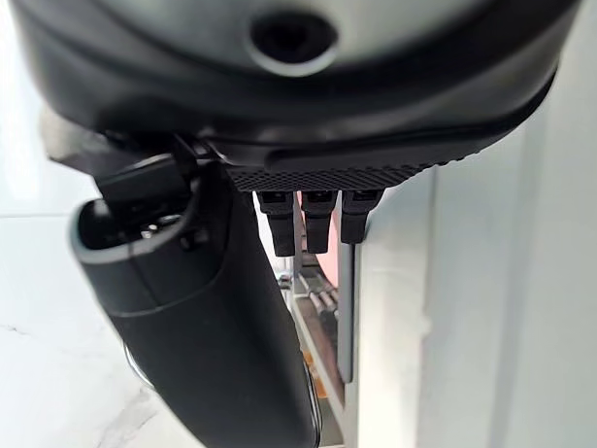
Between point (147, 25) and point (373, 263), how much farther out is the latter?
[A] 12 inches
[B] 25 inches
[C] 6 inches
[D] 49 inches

C

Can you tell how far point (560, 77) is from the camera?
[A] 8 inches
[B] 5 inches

B

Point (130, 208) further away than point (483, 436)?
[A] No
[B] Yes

A

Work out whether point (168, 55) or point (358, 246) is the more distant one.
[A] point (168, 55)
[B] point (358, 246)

B

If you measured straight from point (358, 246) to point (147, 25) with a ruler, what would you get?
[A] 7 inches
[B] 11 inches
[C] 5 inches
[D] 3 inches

A

